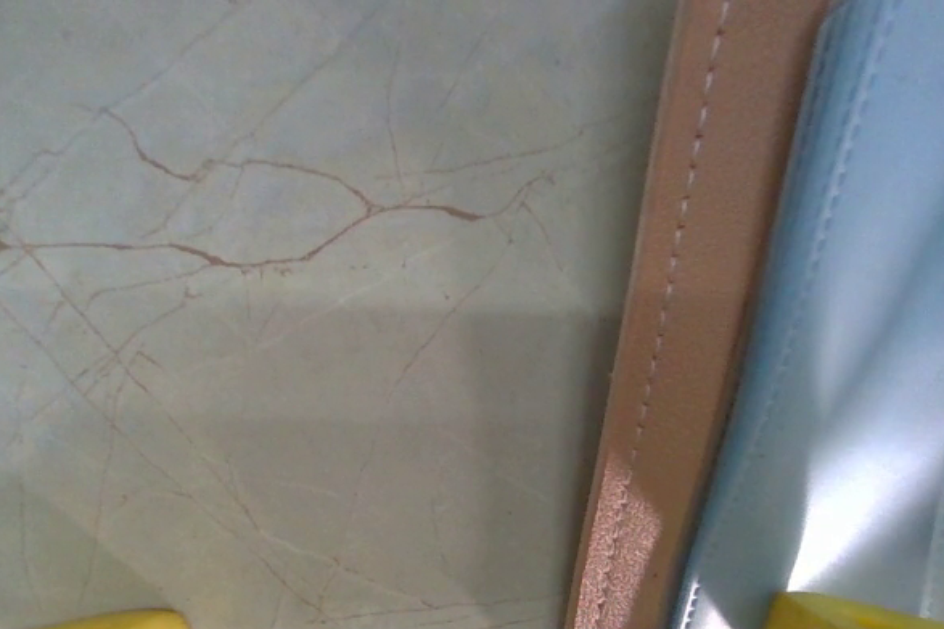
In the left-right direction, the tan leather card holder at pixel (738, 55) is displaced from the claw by 3 cm to the right.
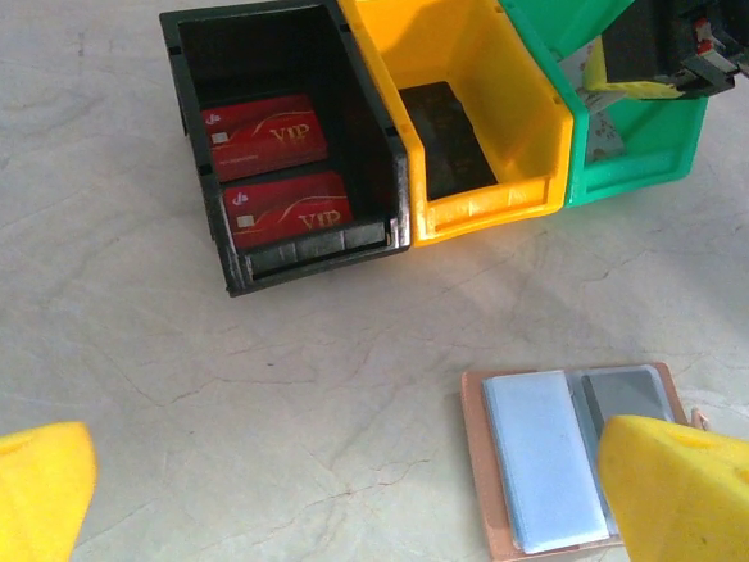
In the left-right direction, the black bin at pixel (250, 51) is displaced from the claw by 6 cm to the left.
